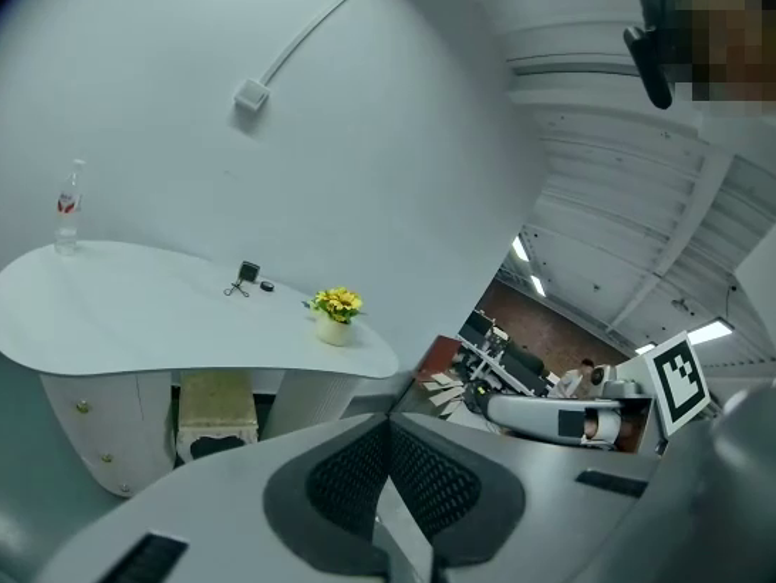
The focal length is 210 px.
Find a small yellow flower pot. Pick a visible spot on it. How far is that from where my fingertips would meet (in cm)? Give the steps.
Where the fingertips would meet: pixel (403, 405), depth ≈ 11.0 cm
Small yellow flower pot: pixel (336, 333), depth ≈ 62.9 cm
Ahead = object depth − fingertip depth = 62.9 − 11.0 = 51.9 cm
Right of the fingertips ≈ -16.7 cm
Down from the fingertips ≈ 2.6 cm
Distance = √(ahead² + right² + down²) = √(51.9² + (-16.7)² + 2.6²) = 54.6 cm
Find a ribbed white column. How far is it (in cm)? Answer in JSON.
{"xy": [307, 398], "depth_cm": 66.9}
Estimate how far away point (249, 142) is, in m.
0.529
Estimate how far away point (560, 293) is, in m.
4.320
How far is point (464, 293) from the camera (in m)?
1.631
